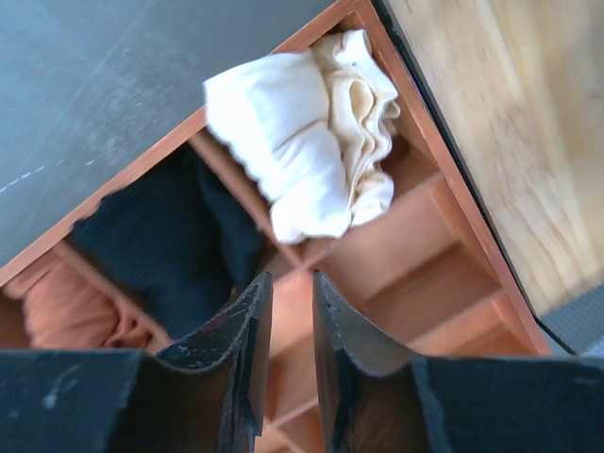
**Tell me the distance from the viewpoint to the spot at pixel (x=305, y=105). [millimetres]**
About 154 millimetres.

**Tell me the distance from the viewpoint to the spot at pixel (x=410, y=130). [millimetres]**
About 181 millimetres.

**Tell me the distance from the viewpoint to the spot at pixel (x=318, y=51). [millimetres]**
About 161 millimetres.

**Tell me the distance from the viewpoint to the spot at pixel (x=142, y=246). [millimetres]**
About 167 millimetres.

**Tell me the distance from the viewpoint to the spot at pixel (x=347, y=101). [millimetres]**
About 159 millimetres.

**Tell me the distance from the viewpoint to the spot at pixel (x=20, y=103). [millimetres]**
About 187 millimetres.

